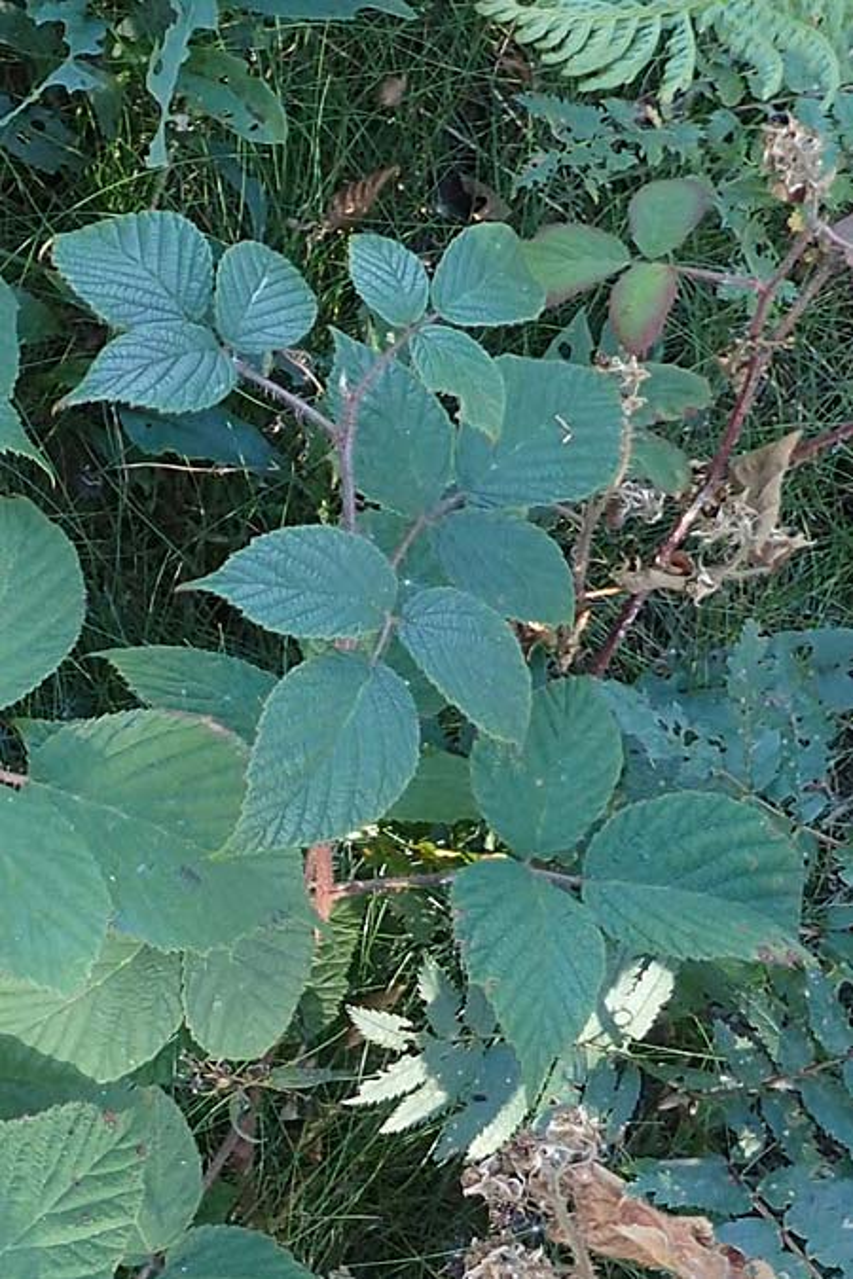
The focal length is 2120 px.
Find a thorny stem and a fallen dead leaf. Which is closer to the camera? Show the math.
Thorny stem: pixel (730, 427), depth ≈ 70.5 cm
Fallen dead leaf: pixel (357, 199), depth ≈ 86.3 cm
Compare the depths: 70.5 < 86.3
Answer: thorny stem
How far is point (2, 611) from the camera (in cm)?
59.1
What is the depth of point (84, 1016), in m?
0.612
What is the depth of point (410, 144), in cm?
87.2
